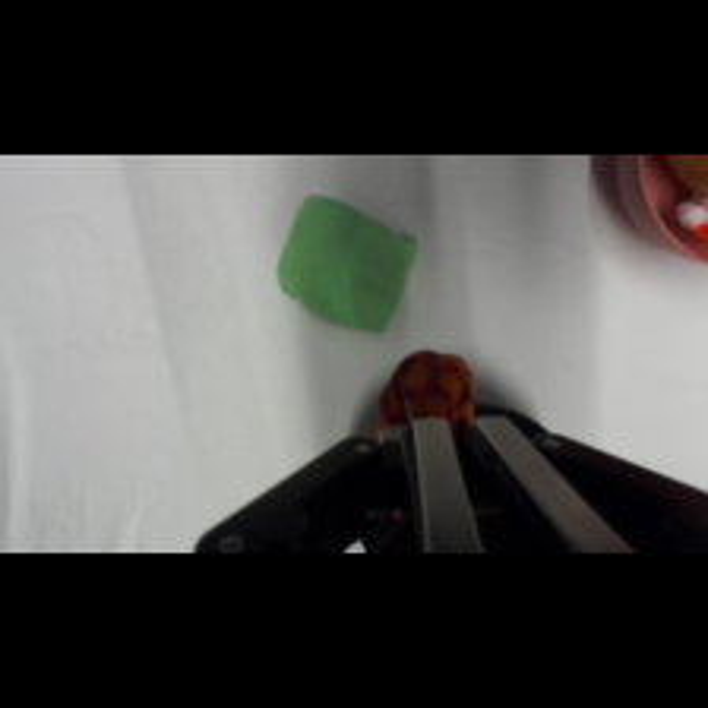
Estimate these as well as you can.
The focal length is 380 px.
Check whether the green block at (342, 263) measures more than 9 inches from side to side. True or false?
false
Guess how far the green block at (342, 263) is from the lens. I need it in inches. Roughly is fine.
Roughly 11 inches from the viewpoint.
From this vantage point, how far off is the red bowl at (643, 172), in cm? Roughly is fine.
Looks like 24 centimetres.
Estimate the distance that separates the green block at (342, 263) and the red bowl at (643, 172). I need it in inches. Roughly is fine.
approx 8 inches
